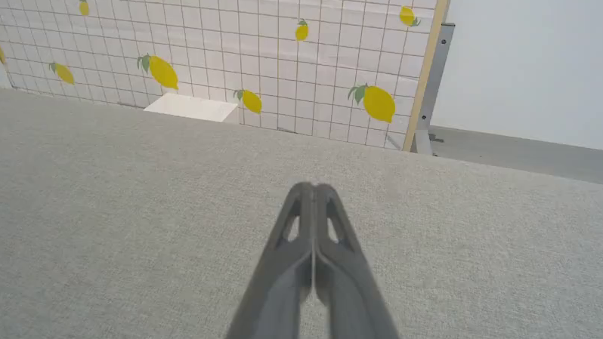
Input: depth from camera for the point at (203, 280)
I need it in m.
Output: 0.27 m or so.
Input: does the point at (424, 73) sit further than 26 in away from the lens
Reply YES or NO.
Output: YES
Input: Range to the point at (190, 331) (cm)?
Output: The camera is 24 cm from the point at (190, 331).
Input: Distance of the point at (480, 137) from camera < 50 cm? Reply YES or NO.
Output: NO
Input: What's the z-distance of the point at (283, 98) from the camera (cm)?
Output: Close to 98 cm.
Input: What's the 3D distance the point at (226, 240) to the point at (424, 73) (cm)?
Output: I get 71 cm.
